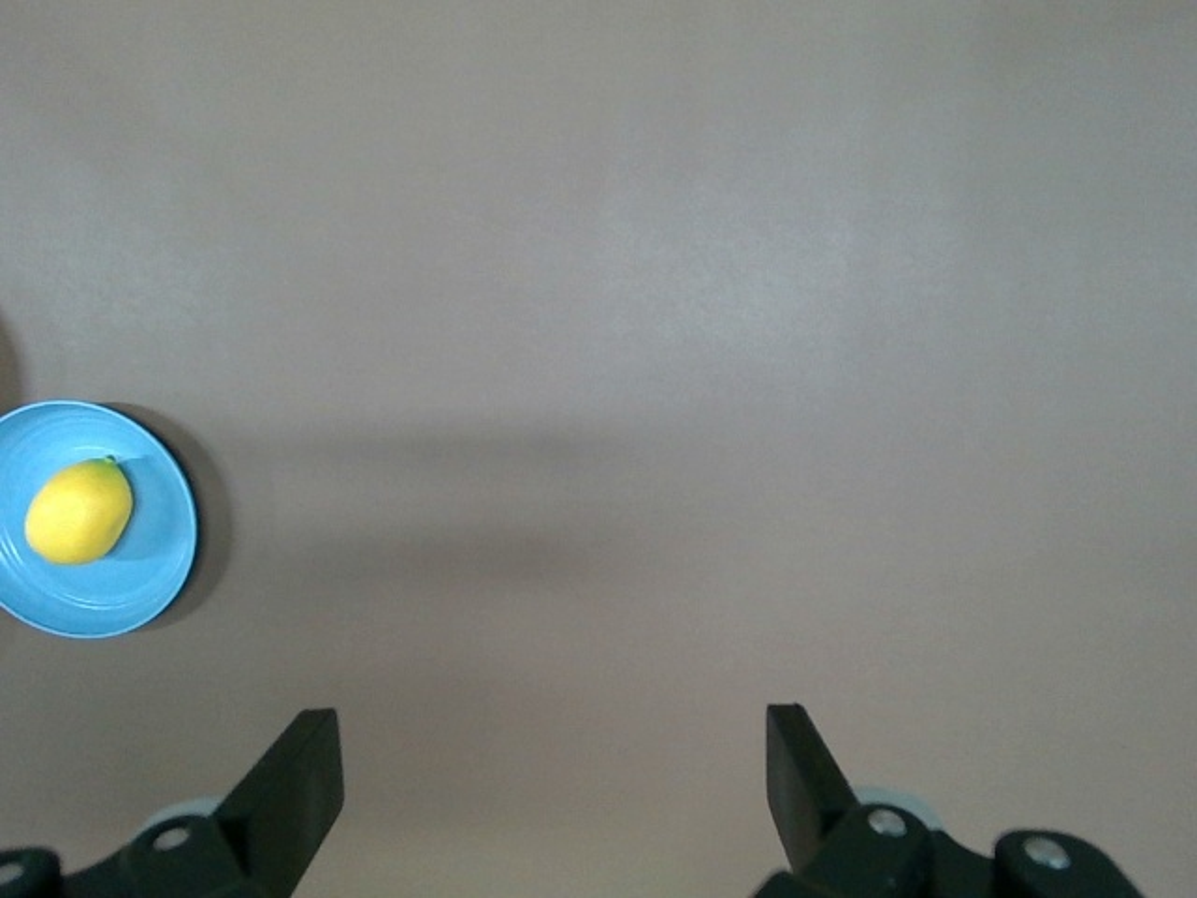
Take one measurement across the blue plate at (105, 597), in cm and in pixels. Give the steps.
True size: about 19.3 cm
Opposite edges: (99, 406), (99, 637)
Apparent size = 637 - 406 = 231 px
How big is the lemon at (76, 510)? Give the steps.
True size: about 7.1 cm
Opposite edges: (58, 473), (100, 557)
Apparent size = sqrt((100 - 58)^2 + (557 - 473)^2) = 94 px
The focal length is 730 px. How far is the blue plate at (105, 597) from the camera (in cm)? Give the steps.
Depth = focal length * true size / apparent size = 730 * 19.3 / 231 = 61.0 cm
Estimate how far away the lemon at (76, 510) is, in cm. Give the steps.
Depth = focal length * true size / apparent size = 730 * 7.1 / 94 = 55.1 cm
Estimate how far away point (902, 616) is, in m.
0.600
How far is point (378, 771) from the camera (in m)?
0.633
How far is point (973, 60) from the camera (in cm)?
54.0
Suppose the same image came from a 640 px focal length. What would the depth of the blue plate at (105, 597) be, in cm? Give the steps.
Depth = focal length * true size / apparent size = 640 * 19.3 / 231 = 53.5 cm
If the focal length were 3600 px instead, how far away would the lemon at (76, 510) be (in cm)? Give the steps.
Depth = focal length * true size / apparent size = 3600 * 7.1 / 94 = 271.9 cm
